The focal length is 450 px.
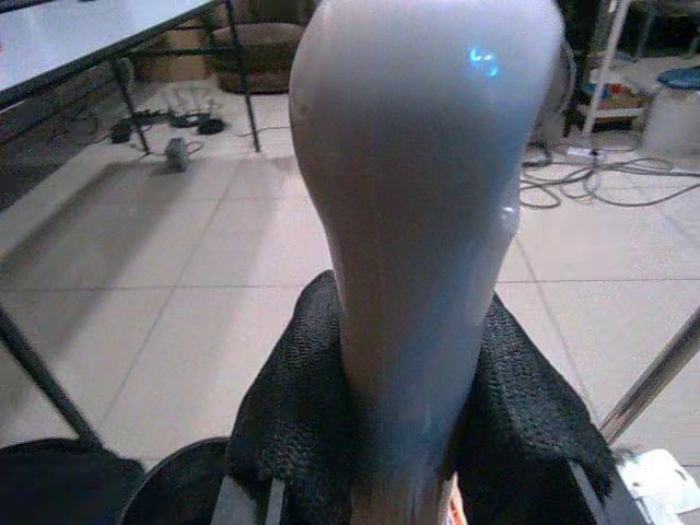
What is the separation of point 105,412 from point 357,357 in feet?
3.58

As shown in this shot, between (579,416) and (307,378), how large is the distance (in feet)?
0.12

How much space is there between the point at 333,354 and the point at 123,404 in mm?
1077

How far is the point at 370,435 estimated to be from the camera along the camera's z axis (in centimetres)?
6.3

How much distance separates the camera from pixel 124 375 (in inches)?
40.49

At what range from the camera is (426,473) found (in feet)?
0.23

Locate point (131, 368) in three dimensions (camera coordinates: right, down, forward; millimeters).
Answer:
(-523, 247, 1044)

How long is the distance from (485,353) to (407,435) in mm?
17

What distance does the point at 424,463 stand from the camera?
68 millimetres

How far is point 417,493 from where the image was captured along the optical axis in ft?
0.23

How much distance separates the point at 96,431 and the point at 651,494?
1.07 meters

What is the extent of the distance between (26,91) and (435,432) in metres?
0.90

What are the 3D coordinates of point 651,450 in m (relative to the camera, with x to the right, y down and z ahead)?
(0.568, 0.357, 0.846)

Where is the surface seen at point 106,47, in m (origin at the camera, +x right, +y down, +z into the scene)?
(-0.496, -0.433, 0.887)

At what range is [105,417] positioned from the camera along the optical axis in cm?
94.7

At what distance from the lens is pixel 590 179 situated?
161.6 centimetres

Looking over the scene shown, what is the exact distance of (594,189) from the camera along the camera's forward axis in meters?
1.56

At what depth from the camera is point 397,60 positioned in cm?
6.0
